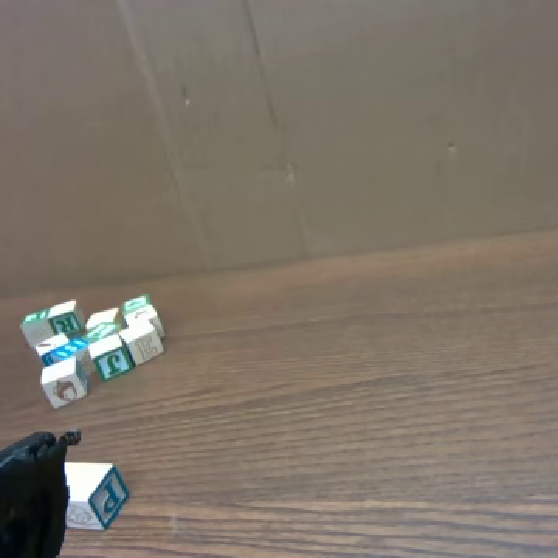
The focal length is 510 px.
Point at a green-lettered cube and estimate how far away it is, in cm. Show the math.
Position in the image: (109, 351)
Opposite edges: (102, 338), (118, 374)
Size in pixels = sqrt((118 - 102)^2 + (374 - 338)^2) = 39 px
Physical size ≈ 3.8 cm
Distance = focal length * physical size / size in pixels = 510 * 3.8 / 39 = 49.7 cm
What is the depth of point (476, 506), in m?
0.28
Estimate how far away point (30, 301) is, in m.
0.73
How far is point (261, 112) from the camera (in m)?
0.58
